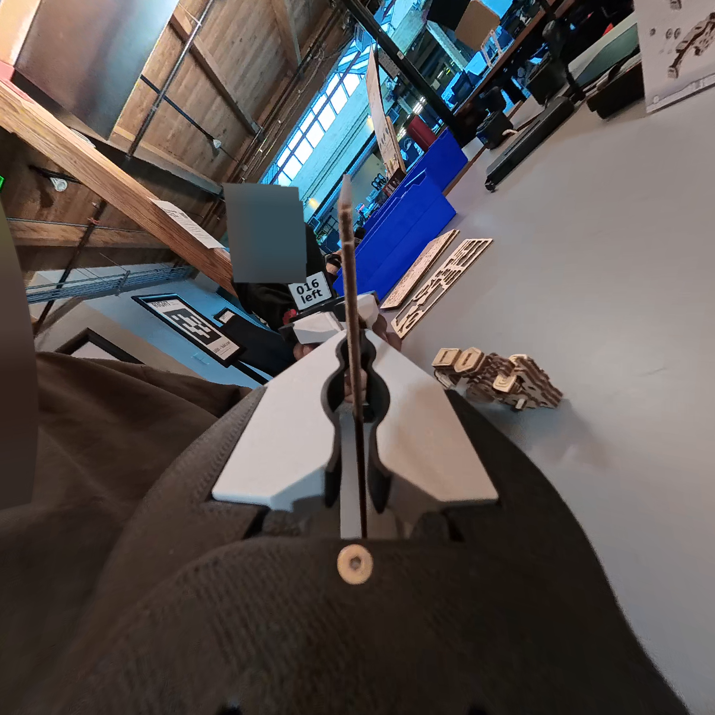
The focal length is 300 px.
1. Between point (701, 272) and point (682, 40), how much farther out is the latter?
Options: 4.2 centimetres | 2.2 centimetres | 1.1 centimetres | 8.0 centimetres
8.0 centimetres
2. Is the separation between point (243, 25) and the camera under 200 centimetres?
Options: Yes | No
No
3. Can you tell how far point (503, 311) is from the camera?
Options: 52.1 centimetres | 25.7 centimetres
25.7 centimetres
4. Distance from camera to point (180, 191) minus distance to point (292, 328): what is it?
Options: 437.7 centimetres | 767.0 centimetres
437.7 centimetres
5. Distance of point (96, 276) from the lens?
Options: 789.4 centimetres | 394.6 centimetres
394.6 centimetres
